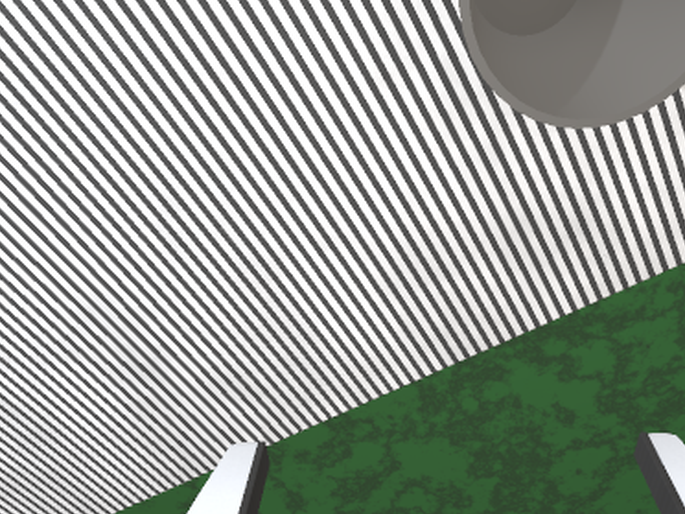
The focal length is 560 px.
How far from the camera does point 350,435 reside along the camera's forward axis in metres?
1.383

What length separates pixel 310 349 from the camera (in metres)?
0.360

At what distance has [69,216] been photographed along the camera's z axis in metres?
0.330

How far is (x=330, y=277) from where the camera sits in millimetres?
334

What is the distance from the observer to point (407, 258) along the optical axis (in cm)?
32.4

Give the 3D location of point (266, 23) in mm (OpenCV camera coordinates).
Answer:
(-34, -108, 273)

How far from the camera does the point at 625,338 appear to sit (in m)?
1.187

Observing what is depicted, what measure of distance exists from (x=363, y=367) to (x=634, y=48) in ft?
0.789

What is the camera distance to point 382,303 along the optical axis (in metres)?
0.339

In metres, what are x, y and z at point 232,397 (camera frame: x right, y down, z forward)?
(-0.072, 0.095, 0.383)

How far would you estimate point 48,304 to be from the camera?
1.177ft

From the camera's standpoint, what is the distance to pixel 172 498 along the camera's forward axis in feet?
5.034

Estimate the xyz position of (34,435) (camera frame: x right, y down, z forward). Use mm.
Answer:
(-213, 126, 413)
